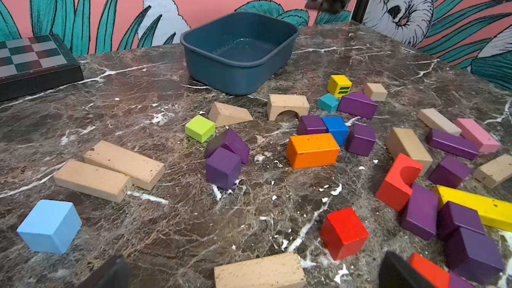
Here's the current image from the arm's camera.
Which way is the light blue cube near (49, 228) from the fingertips, left or right, and how far? 16.5 centimeters left
Determine if the end effector, advanced 4 centimeters along its pointing direction, would still be short of the light blue cube near (49, 228). (yes/no) yes
